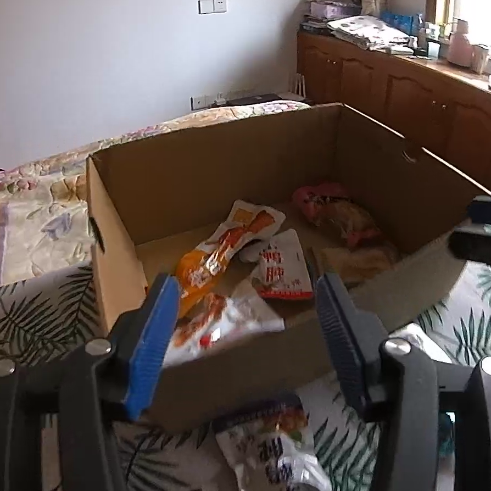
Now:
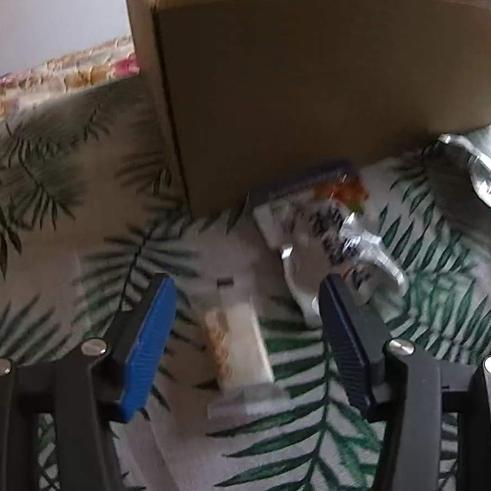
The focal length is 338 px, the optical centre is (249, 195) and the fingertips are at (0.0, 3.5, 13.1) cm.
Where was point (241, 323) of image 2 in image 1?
out of view
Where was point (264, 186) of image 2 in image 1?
[223, 417]
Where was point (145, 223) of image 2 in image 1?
[135, 438]
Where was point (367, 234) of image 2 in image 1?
[302, 455]
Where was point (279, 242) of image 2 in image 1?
[234, 461]
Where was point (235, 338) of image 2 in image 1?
out of view
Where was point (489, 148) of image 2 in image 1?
[439, 328]
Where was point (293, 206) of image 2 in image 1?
[246, 432]
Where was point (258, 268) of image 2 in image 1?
[220, 478]
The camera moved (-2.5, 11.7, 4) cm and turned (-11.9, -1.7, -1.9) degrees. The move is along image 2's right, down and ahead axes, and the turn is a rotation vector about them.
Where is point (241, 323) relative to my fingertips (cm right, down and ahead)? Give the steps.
Match in image 1: out of view, so can't triangulate
Estimated depth ≈ 13.6 cm
Right of the camera ≈ -0.3 cm
Down from the camera ≈ 5.4 cm
Offset = (right, down, depth) − fingertips = (-0.3, 5.4, 13.6) − (0.0, 3.5, 13.1) = (-0.3, 1.9, 0.5) cm
If I closed now, would that point be between the fingertips? no
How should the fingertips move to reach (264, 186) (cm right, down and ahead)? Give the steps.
Match in image 1: (223, 417)
Lens distortion: too large to triangulate
Estimated depth ≈ 18.9 cm
Right of the camera = (x − centre x) × depth ÷ focal length = (264 − 249) × 18.9 ÷ 338 = 0.8 cm
Down from the camera = (y − centre y) × depth ÷ focal length = (186 − 195) × 18.9 ÷ 338 = -0.5 cm
Offset = (right, down, depth) − fingertips = (0.8, -0.5, 18.9) − (0.0, 3.5, 13.1) = (0.8, -4.0, 5.8) cm
If I closed now, would that point be between the fingertips? no
